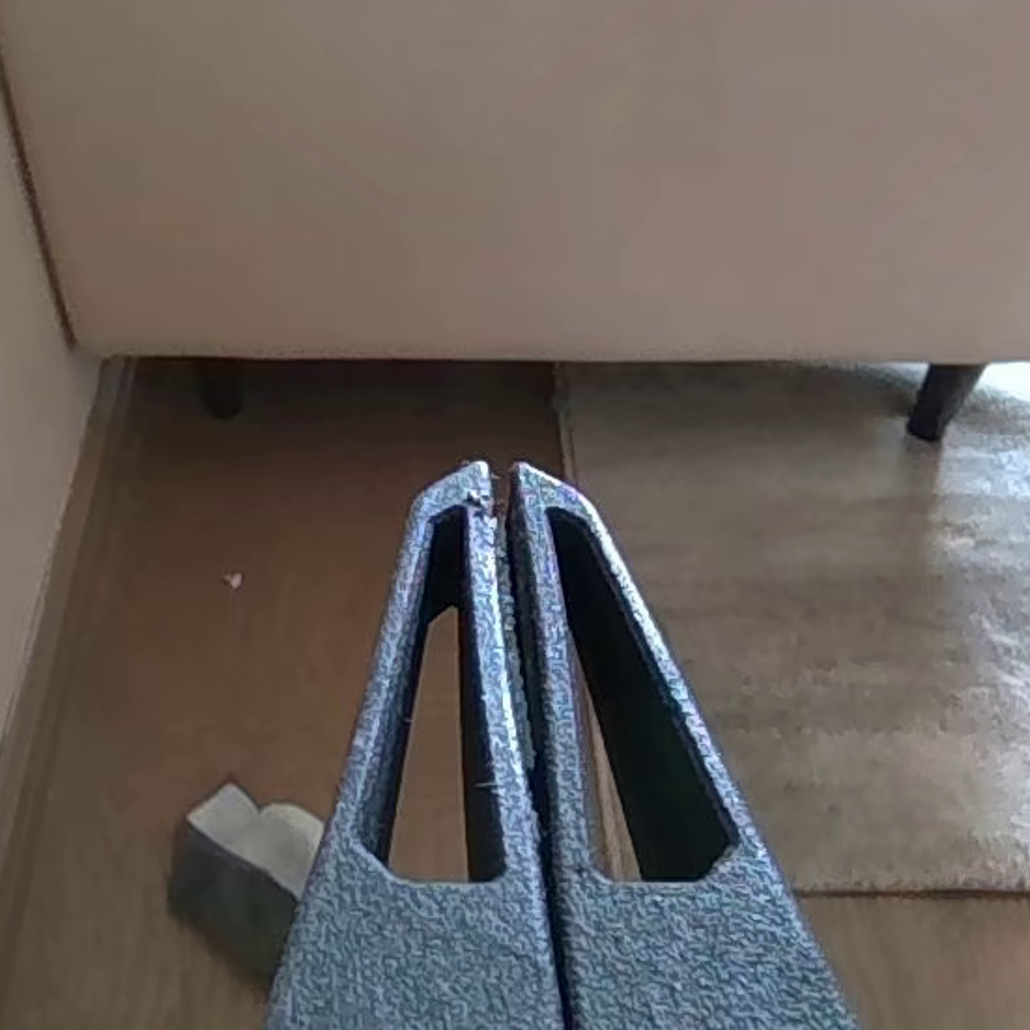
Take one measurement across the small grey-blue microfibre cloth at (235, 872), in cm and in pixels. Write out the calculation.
Physical span ≈ 10.1 cm
Endpoints: (211, 947), (257, 805)
Span in the image = sqrt((257 - 211)^2 + (947 - 805)^2) = 149 px
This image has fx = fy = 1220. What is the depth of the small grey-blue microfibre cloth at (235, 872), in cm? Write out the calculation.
Distance = focal length * physical span / span in the image = 1220 * 10.1 / 149 = 82.7 cm
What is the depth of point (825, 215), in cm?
86.1
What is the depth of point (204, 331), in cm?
94.0
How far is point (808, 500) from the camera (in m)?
1.05
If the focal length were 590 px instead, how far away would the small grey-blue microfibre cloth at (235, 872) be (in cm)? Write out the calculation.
Distance = focal length * physical span / span in the image = 590 * 10.1 / 149 = 40.0 cm
